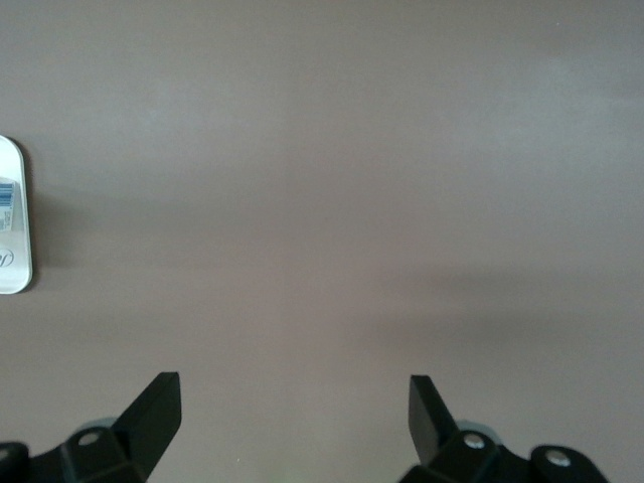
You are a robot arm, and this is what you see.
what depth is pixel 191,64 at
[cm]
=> 51.0 cm
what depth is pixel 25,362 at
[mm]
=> 574 mm
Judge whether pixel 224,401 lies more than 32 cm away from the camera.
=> Yep
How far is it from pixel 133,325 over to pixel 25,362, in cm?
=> 17.4 cm
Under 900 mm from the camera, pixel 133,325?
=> Yep
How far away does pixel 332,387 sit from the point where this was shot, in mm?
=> 590 mm
